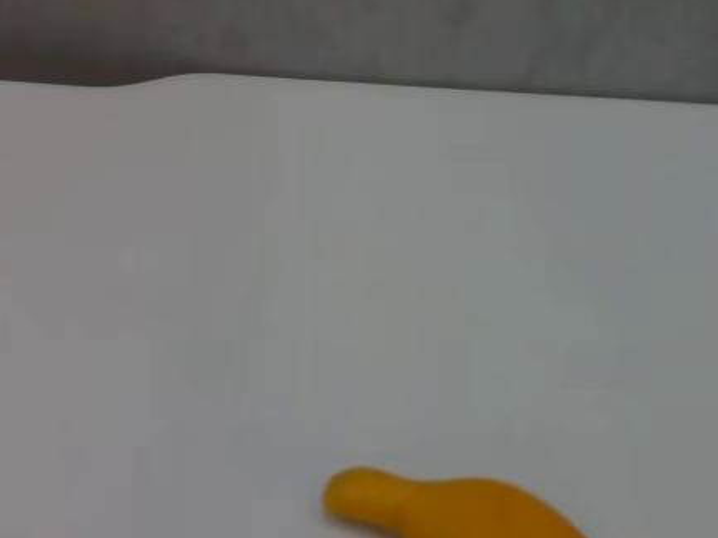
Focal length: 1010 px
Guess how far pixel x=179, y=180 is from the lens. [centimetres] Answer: I'd say 43.8 cm.
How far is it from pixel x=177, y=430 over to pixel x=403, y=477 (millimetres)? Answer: Roughly 74 mm in a straight line.
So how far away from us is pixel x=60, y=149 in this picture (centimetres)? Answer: Close to 44.7 cm.
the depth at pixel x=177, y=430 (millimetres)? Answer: It's 323 mm away.
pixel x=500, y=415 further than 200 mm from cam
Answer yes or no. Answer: Yes.
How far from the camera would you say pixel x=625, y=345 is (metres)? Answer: Roughly 0.383 m.
